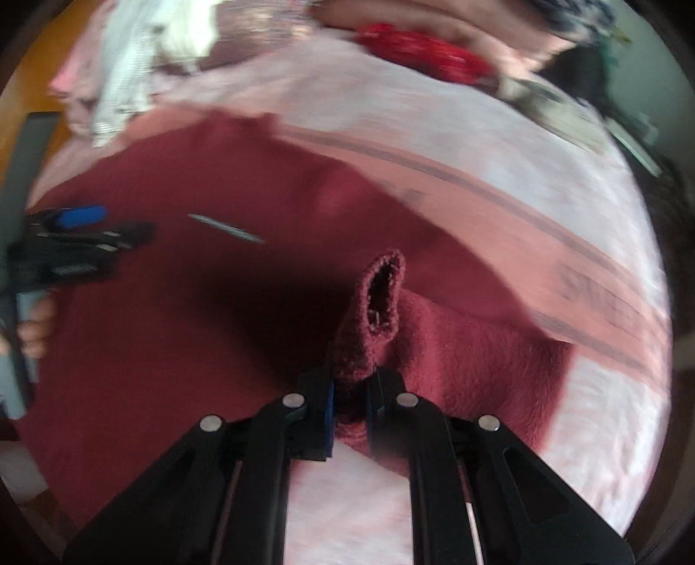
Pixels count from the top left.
Say how far point x=236, y=246 is from point x=240, y=238. I need it in centimetres.
about 0.8cm
Say how far point x=407, y=353 is from point x=290, y=190. I need it in centimetres.
about 16.7cm
Say how far point x=212, y=157 is from point x=349, y=477. I need it in centimetres.
about 33.5cm
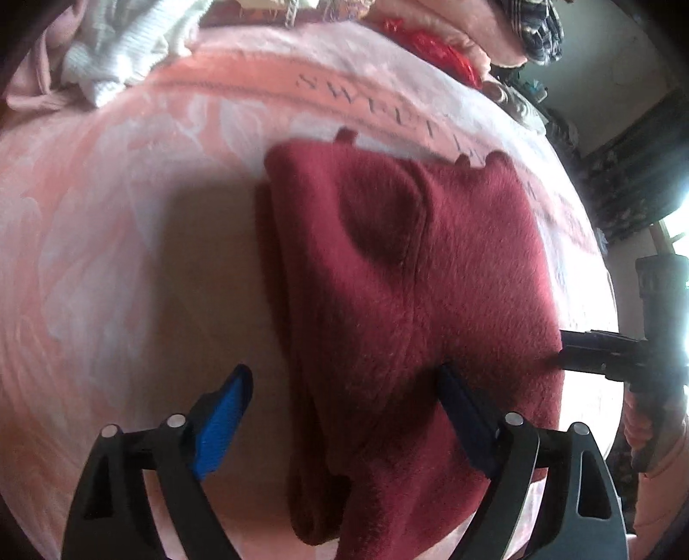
Say how far point x=420, y=142 is from point x=390, y=424. I need it in centimetres.
about 28.9cm
Say how far point x=333, y=264 is from point x=400, y=303. I need it in centimetres.
about 3.4cm
Say how far point x=244, y=165 is from point x=537, y=141. I need it in centimetres.
about 80.9cm
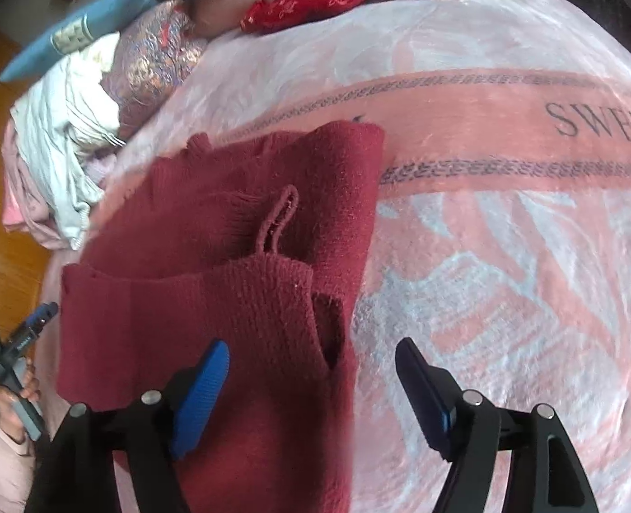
Say how far point x=275, y=396 is from point x=264, y=511. I need it in centimetres.
about 8.1cm
Say how far point x=529, y=349 is from point x=347, y=440. I need it in centimetres.
about 11.7cm
Say how far point x=352, y=226 is from point x=314, y=276. I need it in centimetres.
about 3.8cm
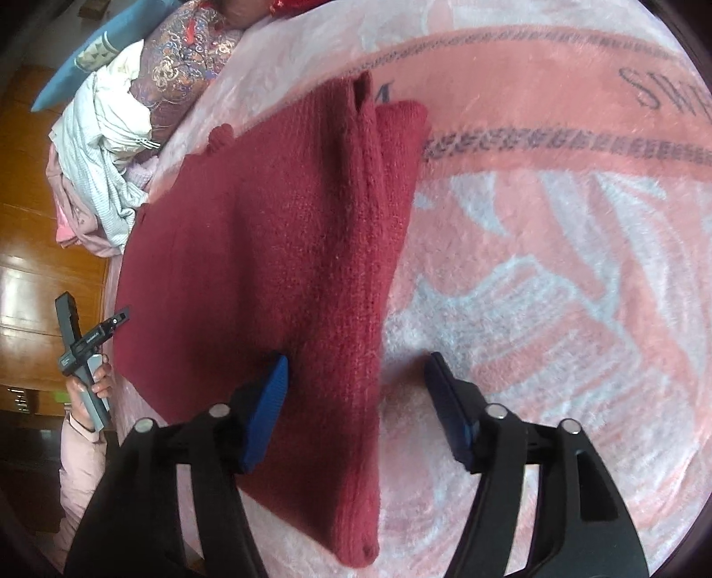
Say how far point x=386, y=141 is from point x=462, y=162. I need it in centimetres.
about 4.1cm
Say how far point x=204, y=194 is from point x=346, y=241. I need it in centimetres.
about 16.9cm
Say how far point x=313, y=230 is from point x=384, y=348. I need it in centimetres.
about 6.9cm
